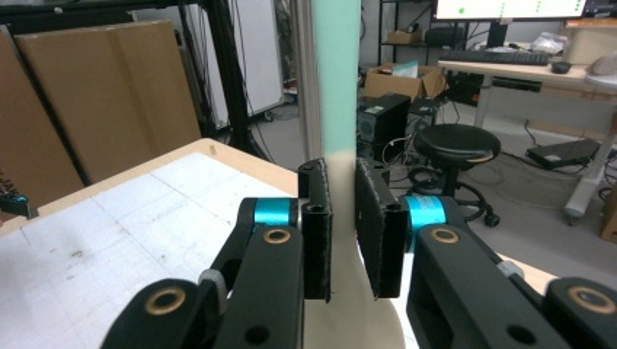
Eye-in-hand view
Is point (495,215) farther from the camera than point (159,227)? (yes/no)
Yes.

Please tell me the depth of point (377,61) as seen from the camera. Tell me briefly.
About 11.6 ft.

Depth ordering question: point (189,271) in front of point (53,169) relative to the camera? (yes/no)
Yes.

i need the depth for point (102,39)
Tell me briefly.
About 5.5 ft.

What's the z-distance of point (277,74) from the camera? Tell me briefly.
Looks like 9.2 ft.

